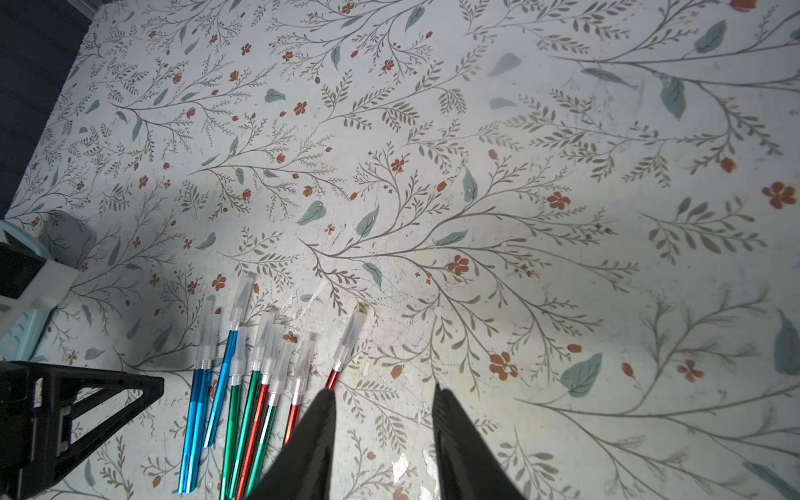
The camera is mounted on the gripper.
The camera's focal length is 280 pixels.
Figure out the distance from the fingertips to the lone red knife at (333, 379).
About 0.151 meters.

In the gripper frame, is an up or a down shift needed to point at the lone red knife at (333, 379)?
Down.

